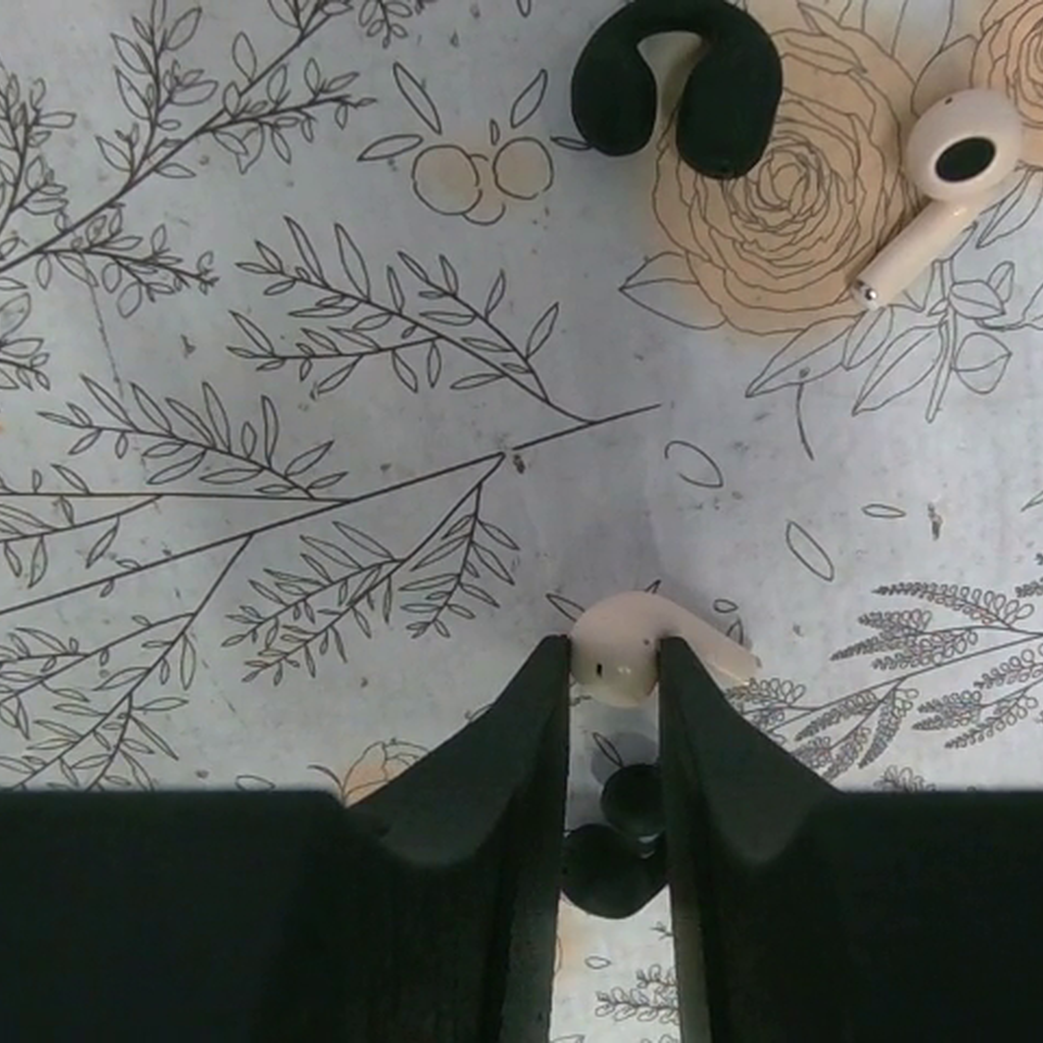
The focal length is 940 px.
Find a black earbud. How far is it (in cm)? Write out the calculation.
Pixel: (733, 85)
Edges: (578, 58), (778, 101)
Size in the image = √((778 - 578)² + (101 - 58)²) = 205 px
Physical size ≈ 2.6 cm
Distance = focal length · physical size / size in the image = 940 · 2.6 / 205 = 11.9 cm
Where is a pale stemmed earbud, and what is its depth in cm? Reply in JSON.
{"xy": [963, 146], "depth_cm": 12.0}
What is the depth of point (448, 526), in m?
0.144
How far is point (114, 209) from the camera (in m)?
0.124
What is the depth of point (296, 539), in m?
0.142
